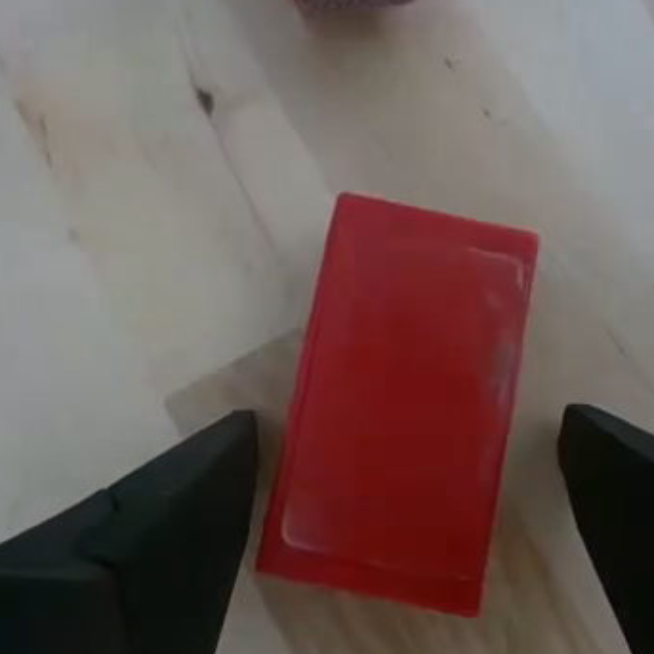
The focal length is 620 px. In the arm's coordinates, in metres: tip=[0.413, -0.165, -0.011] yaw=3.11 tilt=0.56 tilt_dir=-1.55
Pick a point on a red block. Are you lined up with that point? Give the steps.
Red block: at (403, 426)
Going straight down, the gripper lands at: (415, 434)
Error right in the image ≈ -0.003 m
Error up in the image ≈ 0.000 m
Image right, in the arm's axes = (cos(yaw), sin(yaw)) = (cos(3.11), sin(3.11)) = (-1.000, 0.032)
Image up, in the arm's axes = (-sin(yaw), cos(yaw)) = (-0.032, -1.000)
Move = error right · image right + error up · image up = -0.003 · (-1.000, 0.032) + 0.000 · (-0.032, -1.000) = (0.003, 0.000) m
Goal = tip + move = (0.413, -0.165) + (0.003, 0.000) = (0.416, -0.165) m
Distance to move = √(0.003² + 0.000²) = 0.003 m
Lined up (within 0.02 m)? 0.003 < 0.02, so yes
